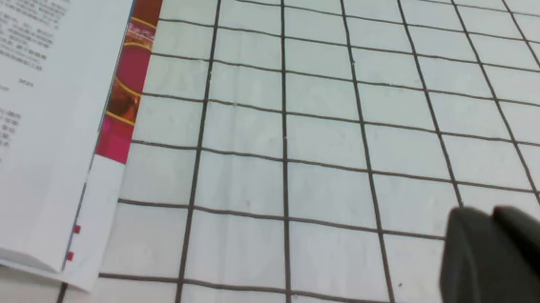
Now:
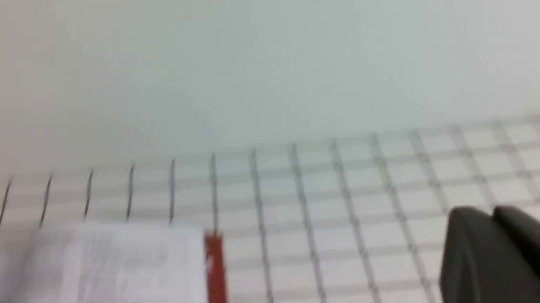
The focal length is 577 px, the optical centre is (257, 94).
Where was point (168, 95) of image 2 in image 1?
out of view
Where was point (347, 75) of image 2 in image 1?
out of view
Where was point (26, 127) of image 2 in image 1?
out of view
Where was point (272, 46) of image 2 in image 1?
out of view
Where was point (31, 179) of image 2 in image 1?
out of view
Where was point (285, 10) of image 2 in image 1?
out of view
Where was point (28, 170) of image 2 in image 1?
out of view
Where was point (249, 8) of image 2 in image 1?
out of view
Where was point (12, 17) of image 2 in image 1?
out of view
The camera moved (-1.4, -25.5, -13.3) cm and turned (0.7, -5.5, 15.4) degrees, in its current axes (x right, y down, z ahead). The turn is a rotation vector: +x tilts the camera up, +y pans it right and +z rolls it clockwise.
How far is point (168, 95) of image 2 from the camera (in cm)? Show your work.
In image 1: out of view, so can't triangulate
Depth ~ 61.5 cm
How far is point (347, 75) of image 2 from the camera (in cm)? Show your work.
In image 1: out of view, so can't triangulate
Depth ~ 62.5 cm
